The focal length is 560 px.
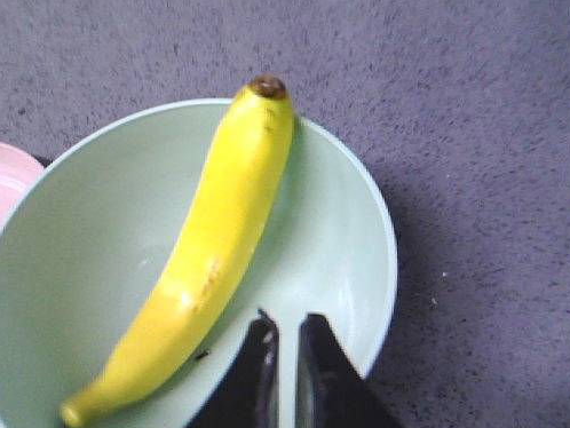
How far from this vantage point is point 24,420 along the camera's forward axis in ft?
0.783

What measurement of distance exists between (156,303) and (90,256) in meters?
0.055

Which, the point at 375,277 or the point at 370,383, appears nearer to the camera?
the point at 375,277

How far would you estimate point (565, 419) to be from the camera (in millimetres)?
281

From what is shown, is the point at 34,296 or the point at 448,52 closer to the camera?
the point at 34,296

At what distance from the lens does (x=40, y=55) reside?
0.482m

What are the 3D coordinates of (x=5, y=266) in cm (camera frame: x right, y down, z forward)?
(-13.6, 2.5, 27.3)

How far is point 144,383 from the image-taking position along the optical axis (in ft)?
0.920

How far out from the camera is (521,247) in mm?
332

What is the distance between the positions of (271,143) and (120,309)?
0.138 meters

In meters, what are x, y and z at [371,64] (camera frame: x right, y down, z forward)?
(0.066, -0.114, 0.427)

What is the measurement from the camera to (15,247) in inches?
10.95

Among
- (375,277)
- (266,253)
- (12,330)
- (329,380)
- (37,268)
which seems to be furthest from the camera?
(266,253)

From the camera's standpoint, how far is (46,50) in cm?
48.5

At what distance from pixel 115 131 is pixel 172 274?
8.1 cm

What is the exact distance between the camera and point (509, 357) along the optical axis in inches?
11.82

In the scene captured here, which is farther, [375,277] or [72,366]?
[72,366]

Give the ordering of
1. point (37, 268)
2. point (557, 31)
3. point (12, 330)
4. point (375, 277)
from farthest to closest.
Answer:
point (557, 31), point (37, 268), point (12, 330), point (375, 277)

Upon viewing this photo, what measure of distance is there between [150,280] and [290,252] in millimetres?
85

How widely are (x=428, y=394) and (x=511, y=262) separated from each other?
92 millimetres

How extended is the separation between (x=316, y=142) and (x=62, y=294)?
0.521ft

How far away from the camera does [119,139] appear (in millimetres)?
298

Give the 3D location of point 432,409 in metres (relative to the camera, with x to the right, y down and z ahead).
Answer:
(0.075, 0.100, 0.292)
